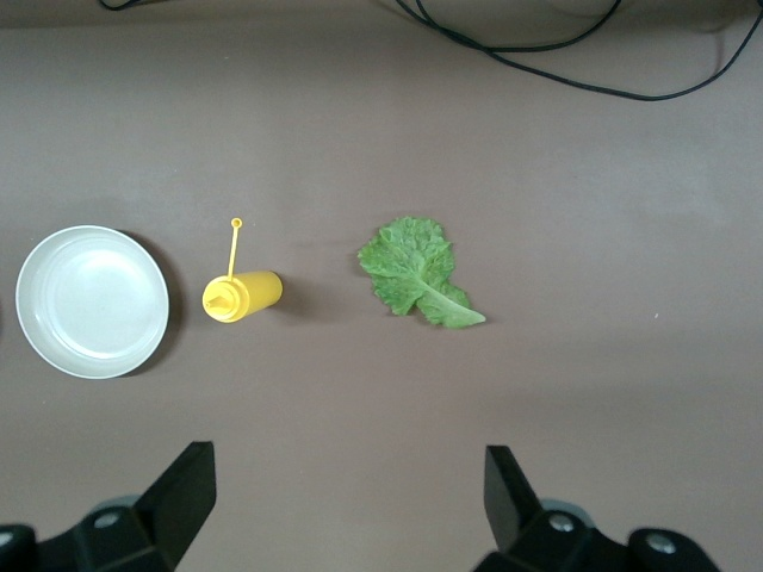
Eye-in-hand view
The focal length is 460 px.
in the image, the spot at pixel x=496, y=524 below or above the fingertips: below
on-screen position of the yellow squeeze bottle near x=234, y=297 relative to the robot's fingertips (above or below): above
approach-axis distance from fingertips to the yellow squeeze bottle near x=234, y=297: 30 centimeters
